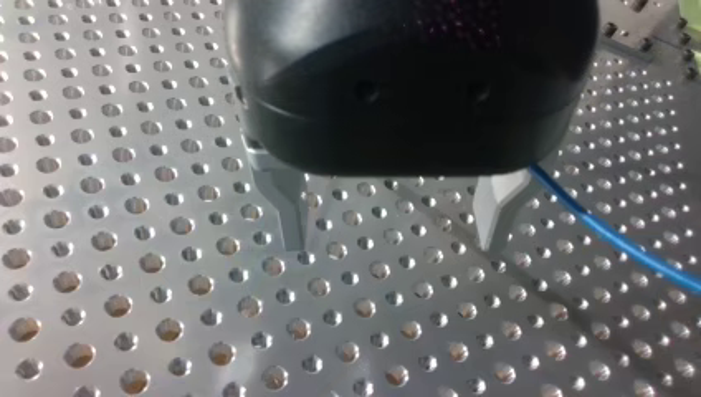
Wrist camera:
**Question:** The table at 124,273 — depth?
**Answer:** about 18.6 cm

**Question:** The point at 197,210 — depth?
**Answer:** about 21.0 cm

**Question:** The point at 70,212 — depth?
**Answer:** about 19.5 cm

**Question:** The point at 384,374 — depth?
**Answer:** about 18.7 cm

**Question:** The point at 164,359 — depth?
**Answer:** about 17.1 cm

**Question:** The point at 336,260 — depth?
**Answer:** about 21.2 cm

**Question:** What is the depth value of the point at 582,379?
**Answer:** about 20.7 cm

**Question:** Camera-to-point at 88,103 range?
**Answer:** about 23.0 cm

